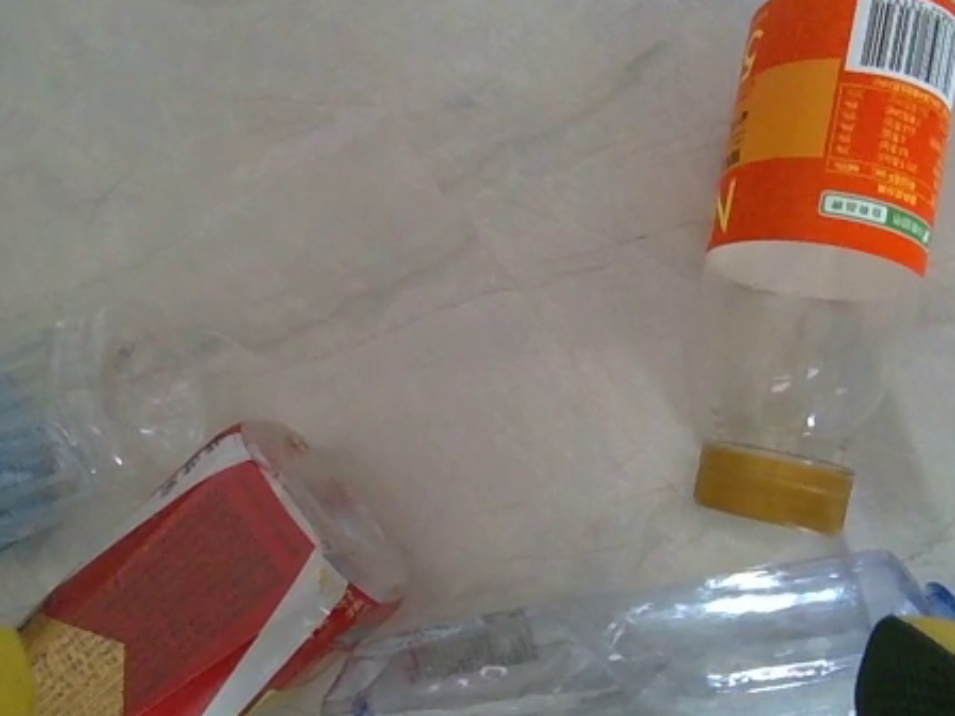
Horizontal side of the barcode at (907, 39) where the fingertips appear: left
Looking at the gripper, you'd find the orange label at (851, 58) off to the right in this shot.
